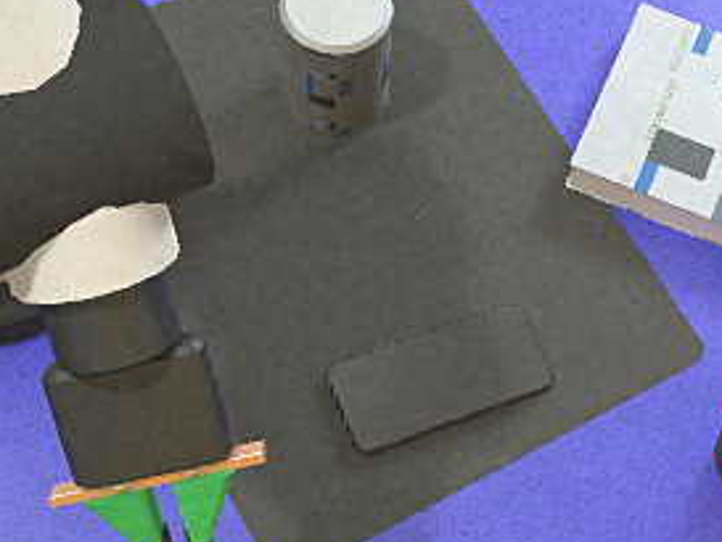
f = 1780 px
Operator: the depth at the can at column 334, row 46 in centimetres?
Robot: 119
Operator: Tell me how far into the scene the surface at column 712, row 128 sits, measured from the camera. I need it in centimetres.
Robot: 126
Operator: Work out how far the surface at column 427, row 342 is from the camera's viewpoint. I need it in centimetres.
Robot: 120
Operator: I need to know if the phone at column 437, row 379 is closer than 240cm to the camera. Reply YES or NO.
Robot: YES
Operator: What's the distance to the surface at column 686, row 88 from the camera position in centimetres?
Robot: 127
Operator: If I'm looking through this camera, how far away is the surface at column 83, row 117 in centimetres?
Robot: 80
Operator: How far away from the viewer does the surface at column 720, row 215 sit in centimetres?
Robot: 122
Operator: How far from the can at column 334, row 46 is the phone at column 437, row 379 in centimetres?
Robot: 23
